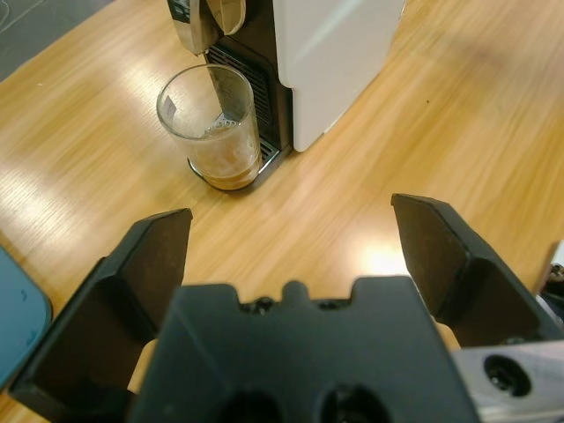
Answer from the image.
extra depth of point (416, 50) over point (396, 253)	92 millimetres
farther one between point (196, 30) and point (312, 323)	point (196, 30)
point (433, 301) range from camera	89 millimetres
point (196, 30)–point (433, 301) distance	193 millimetres
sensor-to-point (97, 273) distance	73 millimetres
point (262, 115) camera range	251 millimetres
